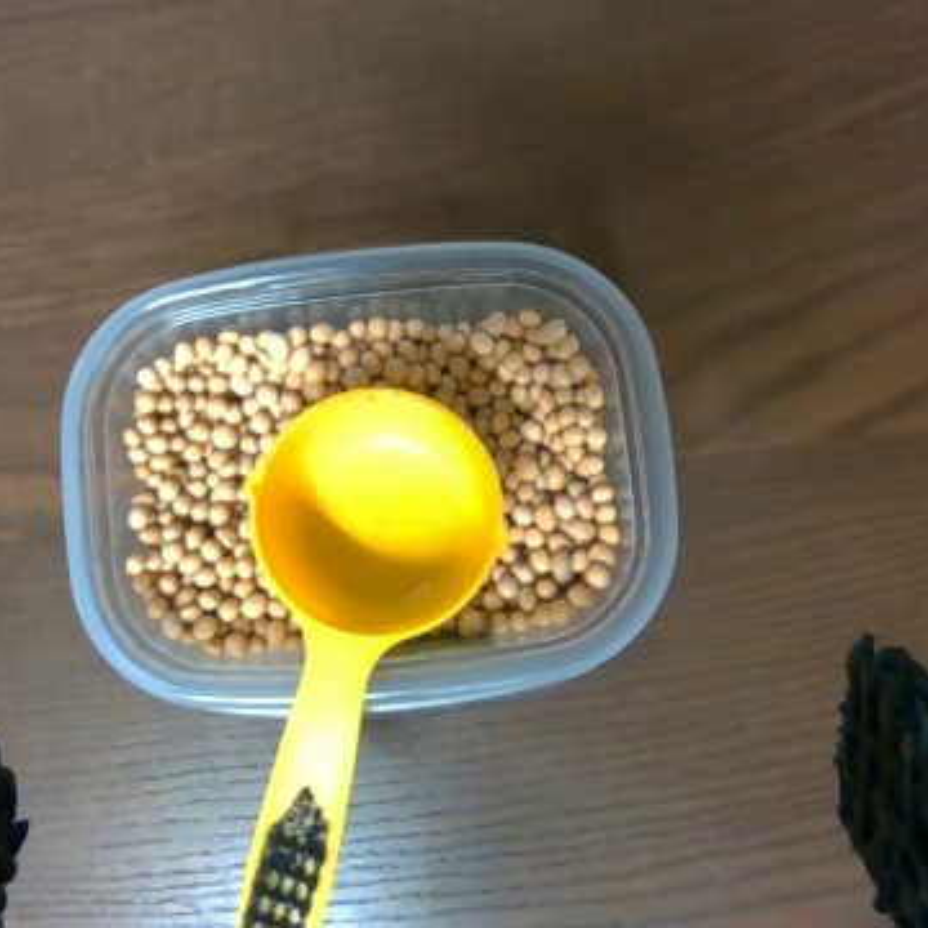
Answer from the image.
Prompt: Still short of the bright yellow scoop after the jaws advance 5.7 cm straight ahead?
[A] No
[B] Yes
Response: B

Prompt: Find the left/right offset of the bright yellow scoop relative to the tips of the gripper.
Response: 0.4 cm left.

